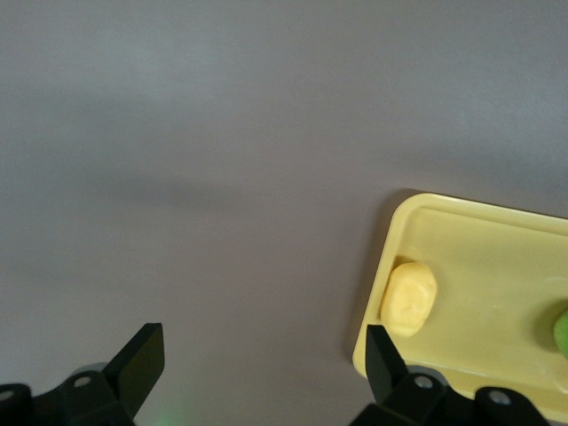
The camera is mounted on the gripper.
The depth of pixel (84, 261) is 48 cm.
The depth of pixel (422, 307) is 40 cm.
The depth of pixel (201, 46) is 38 cm.
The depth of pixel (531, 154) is 37 cm.
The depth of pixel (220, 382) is 50 cm.
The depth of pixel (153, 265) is 46 cm.
